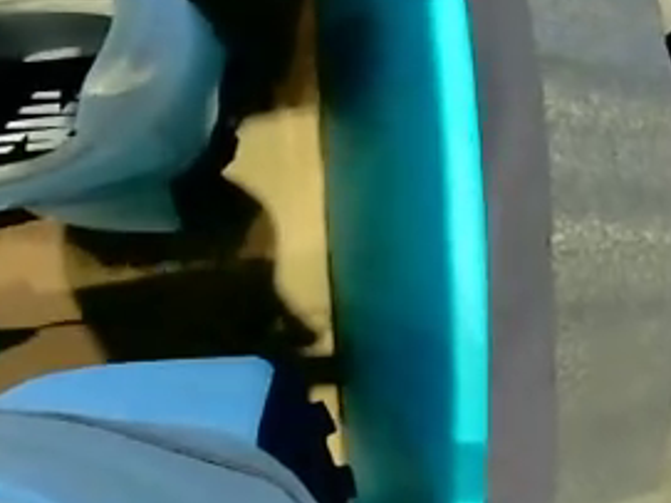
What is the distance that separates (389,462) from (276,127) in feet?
0.512

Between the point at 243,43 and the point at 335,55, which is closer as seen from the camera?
the point at 335,55

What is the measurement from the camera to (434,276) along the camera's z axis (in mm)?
127

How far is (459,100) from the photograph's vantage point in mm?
117

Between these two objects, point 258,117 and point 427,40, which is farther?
point 258,117

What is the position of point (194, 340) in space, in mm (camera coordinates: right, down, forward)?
(-66, 40, 235)

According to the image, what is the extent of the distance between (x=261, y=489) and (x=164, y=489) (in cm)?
1.6

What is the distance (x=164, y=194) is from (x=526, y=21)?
21.8cm

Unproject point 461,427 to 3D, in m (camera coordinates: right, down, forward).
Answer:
(0.031, 0.042, 0.120)

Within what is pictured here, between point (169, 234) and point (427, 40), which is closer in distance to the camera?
point (427, 40)

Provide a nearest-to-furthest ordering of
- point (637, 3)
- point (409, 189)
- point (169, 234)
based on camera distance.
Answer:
1. point (409, 189)
2. point (169, 234)
3. point (637, 3)

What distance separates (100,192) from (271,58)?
0.111 m

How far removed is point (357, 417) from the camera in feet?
0.714

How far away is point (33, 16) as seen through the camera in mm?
146

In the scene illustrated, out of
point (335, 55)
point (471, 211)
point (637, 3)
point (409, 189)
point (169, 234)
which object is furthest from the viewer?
point (637, 3)

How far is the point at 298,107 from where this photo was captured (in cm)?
24.3

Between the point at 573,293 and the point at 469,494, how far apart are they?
0.193m

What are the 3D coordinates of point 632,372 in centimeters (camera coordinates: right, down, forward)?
(19.1, 7.0, 29.1)

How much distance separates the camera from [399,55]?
0.139 meters

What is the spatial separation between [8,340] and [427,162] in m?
0.210

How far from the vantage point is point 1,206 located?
14.8cm

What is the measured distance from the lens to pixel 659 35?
0.293 meters

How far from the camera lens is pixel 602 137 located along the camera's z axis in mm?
282
